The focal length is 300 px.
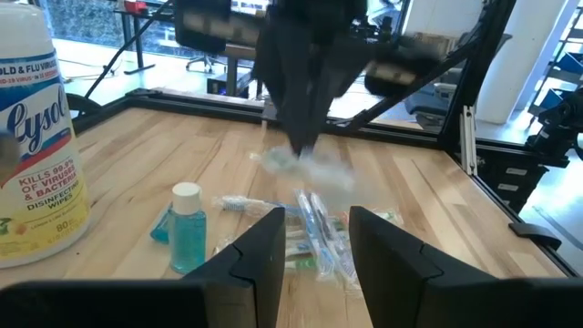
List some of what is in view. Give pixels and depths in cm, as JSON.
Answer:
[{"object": "small blue bottle", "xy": [185, 227], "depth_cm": 25.9}]

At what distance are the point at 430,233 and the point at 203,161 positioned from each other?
0.355 m

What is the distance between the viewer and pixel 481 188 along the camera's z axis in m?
0.526

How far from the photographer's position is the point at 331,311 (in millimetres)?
267

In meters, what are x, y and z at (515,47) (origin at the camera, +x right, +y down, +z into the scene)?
(2.648, -1.420, 3.482)

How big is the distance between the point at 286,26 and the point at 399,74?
0.100 meters

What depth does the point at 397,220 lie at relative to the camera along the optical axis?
405 millimetres

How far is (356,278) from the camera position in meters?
0.305

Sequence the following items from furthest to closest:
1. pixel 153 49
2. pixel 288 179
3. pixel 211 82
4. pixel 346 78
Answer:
pixel 153 49 > pixel 211 82 > pixel 288 179 > pixel 346 78

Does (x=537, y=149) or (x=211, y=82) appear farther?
(x=211, y=82)

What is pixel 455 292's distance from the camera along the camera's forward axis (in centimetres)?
4.9

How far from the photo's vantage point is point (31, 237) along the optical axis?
10.14 inches

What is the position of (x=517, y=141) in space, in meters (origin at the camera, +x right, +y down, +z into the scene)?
(0.548, -0.061, 0.713)

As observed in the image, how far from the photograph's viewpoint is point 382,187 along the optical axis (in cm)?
48.3

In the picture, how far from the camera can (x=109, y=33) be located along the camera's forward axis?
168.10 inches

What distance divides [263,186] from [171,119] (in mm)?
314

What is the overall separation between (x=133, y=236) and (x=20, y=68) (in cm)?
18.2

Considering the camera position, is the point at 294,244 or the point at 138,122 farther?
the point at 138,122
